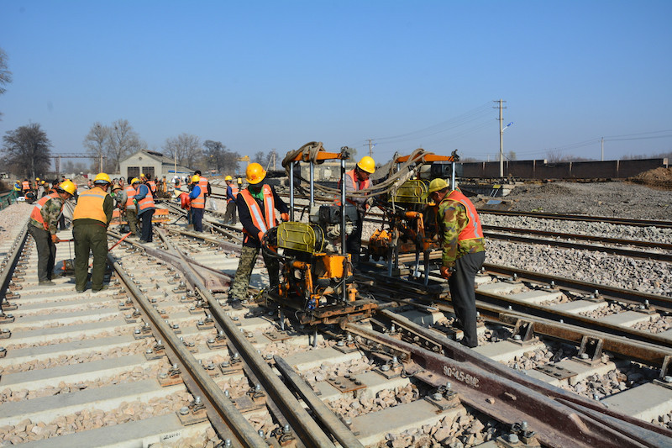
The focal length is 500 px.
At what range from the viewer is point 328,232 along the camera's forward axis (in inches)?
211

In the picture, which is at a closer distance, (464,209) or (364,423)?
(364,423)

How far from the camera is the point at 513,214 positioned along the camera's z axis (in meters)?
17.4

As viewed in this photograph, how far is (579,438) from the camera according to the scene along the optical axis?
2.94 meters

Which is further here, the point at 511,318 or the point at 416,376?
the point at 511,318

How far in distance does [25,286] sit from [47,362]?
145 inches

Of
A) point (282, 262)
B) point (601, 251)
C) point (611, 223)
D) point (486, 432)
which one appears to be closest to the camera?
point (486, 432)

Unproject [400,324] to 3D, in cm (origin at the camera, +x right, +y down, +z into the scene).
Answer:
(65, 103, 510)

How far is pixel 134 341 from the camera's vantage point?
16.3 ft

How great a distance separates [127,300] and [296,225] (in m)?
2.78

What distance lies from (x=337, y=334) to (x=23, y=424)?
272cm

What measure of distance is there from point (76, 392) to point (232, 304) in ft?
7.98

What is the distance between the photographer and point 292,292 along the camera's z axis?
5586 millimetres

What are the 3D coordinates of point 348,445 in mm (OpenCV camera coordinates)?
(70, 1266, 2861)

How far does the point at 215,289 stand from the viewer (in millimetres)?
6777

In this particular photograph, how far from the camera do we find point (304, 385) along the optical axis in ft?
12.0

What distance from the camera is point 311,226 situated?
16.9 feet

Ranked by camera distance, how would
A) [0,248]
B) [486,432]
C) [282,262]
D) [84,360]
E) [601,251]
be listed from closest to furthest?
[486,432] → [84,360] → [282,262] → [601,251] → [0,248]

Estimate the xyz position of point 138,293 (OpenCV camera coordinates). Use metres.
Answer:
(-2.51, 0.88, 6.36)

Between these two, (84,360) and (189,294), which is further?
(189,294)

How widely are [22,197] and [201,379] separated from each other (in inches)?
1435

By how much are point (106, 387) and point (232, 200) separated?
11120 mm

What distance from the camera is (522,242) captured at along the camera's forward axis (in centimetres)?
1130
